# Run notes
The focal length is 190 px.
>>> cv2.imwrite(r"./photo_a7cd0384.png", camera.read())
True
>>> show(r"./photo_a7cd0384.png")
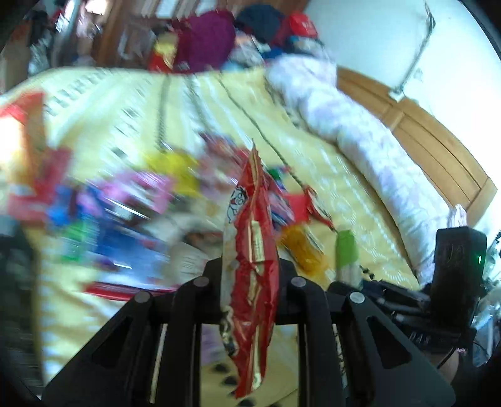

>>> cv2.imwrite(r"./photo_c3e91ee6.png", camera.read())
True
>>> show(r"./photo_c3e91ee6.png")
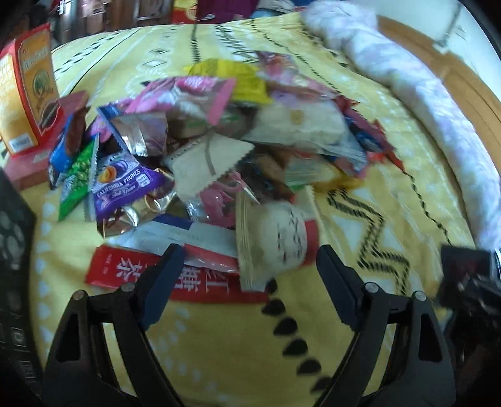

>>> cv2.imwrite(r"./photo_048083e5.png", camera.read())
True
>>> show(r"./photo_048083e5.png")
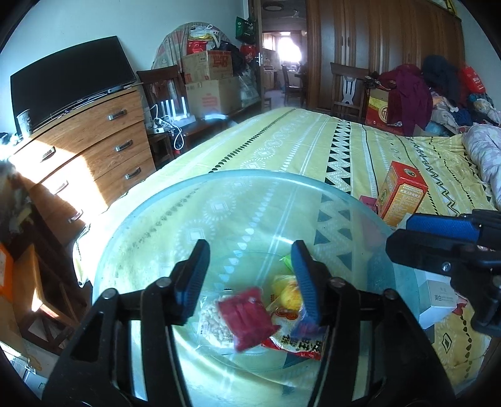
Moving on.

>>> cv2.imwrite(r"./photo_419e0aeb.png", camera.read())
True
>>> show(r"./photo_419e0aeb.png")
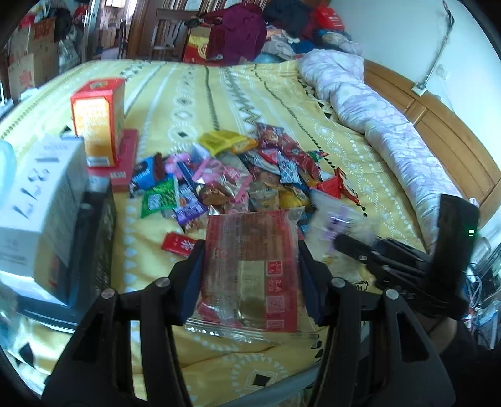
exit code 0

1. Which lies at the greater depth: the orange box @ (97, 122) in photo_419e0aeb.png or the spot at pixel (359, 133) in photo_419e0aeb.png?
The spot at pixel (359, 133) in photo_419e0aeb.png
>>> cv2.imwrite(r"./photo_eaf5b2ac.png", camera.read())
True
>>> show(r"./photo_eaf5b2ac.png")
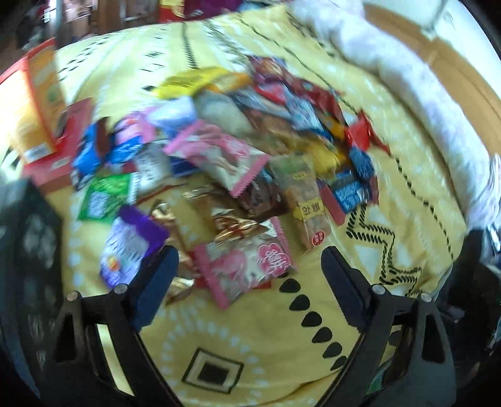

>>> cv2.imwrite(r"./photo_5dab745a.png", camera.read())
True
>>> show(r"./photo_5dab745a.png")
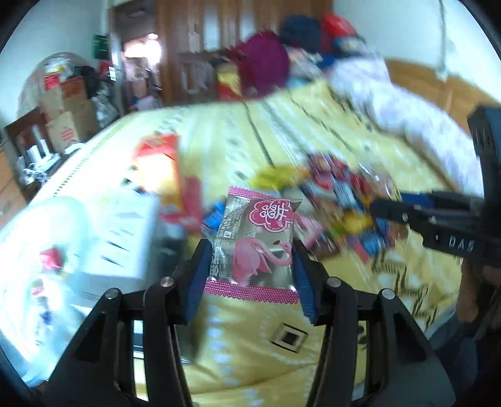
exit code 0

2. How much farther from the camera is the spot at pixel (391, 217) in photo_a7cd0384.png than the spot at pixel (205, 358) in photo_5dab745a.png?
32.6 cm
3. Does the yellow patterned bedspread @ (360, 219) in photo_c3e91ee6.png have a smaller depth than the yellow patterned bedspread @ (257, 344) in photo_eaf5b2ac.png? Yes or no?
No
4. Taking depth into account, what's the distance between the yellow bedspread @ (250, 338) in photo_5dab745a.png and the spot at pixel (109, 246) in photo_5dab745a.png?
19.9 cm
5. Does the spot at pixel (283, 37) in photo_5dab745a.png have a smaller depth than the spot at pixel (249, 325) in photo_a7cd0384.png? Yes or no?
No
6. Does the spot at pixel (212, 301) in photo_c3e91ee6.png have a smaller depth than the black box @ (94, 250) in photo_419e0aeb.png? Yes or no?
Yes
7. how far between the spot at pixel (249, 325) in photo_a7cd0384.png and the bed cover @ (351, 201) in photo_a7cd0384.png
54.3 cm
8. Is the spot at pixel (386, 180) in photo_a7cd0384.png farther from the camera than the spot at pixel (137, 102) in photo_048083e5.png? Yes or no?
No
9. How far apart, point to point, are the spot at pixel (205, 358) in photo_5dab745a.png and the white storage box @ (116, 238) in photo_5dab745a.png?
17.7 cm
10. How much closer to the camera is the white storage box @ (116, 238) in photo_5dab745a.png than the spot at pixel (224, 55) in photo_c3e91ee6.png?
19.4 cm
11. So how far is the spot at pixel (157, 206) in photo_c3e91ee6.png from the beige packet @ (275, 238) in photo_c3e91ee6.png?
7.6 cm
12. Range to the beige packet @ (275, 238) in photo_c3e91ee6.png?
10.4 cm
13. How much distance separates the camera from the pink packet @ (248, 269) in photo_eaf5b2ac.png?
13.4 cm
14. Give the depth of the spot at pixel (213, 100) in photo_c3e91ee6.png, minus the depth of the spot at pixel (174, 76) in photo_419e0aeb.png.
-55.5 cm
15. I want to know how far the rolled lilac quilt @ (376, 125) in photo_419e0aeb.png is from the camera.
60.0 cm
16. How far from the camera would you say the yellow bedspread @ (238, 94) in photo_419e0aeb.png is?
70.0 cm
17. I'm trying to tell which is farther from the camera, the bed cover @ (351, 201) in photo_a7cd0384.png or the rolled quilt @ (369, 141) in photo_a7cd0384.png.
The rolled quilt
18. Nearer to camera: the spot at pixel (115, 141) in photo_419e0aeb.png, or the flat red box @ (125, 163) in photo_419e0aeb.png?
The spot at pixel (115, 141) in photo_419e0aeb.png
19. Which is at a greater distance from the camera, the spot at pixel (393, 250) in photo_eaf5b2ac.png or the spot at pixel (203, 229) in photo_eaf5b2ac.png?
The spot at pixel (393, 250) in photo_eaf5b2ac.png
